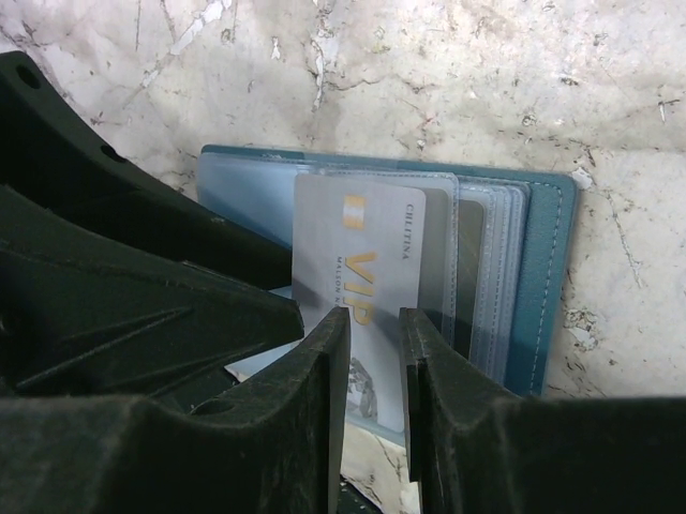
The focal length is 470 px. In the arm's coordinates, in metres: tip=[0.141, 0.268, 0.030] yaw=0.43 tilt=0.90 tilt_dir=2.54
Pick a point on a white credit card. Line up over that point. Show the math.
White credit card: pixel (358, 218)
Going straight down, the gripper lands at: (392, 311)
Error right in the picture ≈ -0.012 m
Error up in the picture ≈ 0.031 m
Picture right, in the arm's axes = (cos(yaw), sin(yaw)) = (cos(0.43), sin(0.43)) = (0.909, 0.417)
Picture up, in the arm's axes = (-sin(yaw), cos(yaw)) = (-0.417, 0.909)
Move = error right * picture right + error up * picture up = -0.012 * (0.909, 0.417) + 0.031 * (-0.417, 0.909) = (-0.024, 0.023) m
Target = tip + move = (0.141, 0.268) + (-0.024, 0.023) = (0.117, 0.291) m
Length of the move = sqrt((-0.024)^2 + 0.023^2) = 0.033 m
Lined up before moving (within 0.02 m)? 0.033 >= 0.02, so no
